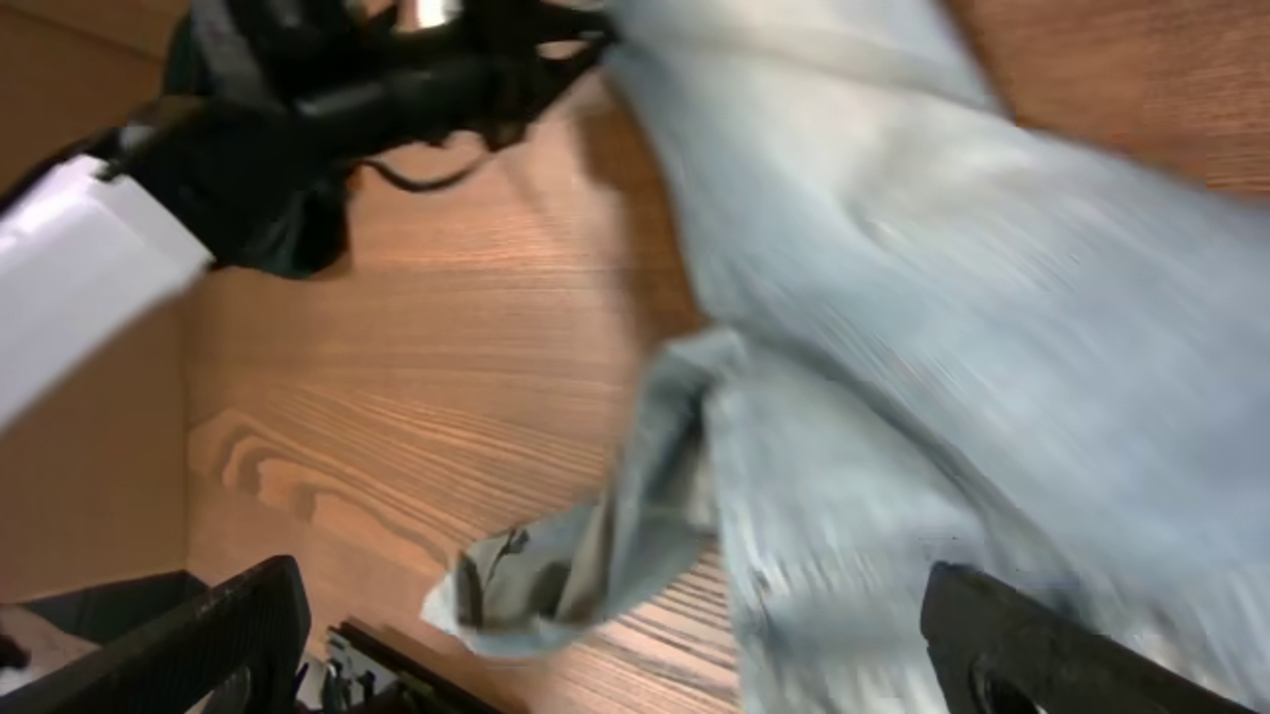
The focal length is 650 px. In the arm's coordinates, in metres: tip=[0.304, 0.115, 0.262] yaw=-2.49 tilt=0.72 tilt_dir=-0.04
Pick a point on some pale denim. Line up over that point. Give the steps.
Pale denim: pixel (953, 357)
Where the gripper would land: (931, 431)
Gap right in the image ≈ 0.011 m
Gap up in the image ≈ 0.036 m
Image right, in the arm's axes = (cos(yaw), sin(yaw)) = (cos(-2.49), sin(-2.49)) = (-0.795, -0.606)
Image up, in the arm's axes = (-sin(yaw), cos(yaw)) = (0.606, -0.795)
Move = gap right × image right + gap up × image up = 0.011 × (-0.795, -0.606) + 0.036 × (0.606, -0.795) = (0.013, -0.035) m
Goal = tip + move = (0.304, 0.115) + (0.013, -0.035) = (0.317, 0.080) m
Distance to move = √(0.013² + (-0.035)²) = 0.037 m
Already lined up (within 0.02 m)? 0.037 ≥ 0.02, so no
